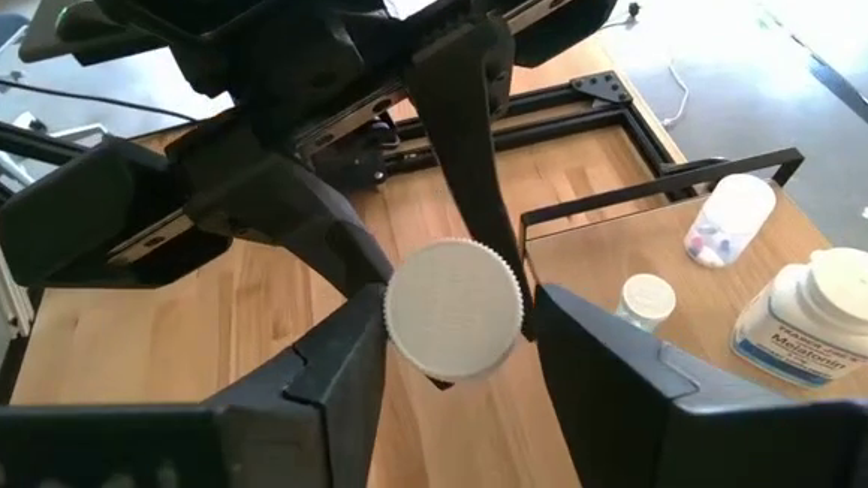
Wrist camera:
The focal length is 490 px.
Gripper stays still; the bottle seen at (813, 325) moves. Left or right in the image to align?
A: left
B: right
Answer: A
hey, in this photo is the bottle on the left or right side of the white cap seen at (454, 298)?
A: right
B: left
Answer: A
Relative to the bottle, is the white cap seen at (454, 298) closer to or farther from the camera?
A: closer
B: farther
Answer: A
Avoiding the bottle: gripper up or down in frame?
A: up
B: down
Answer: A
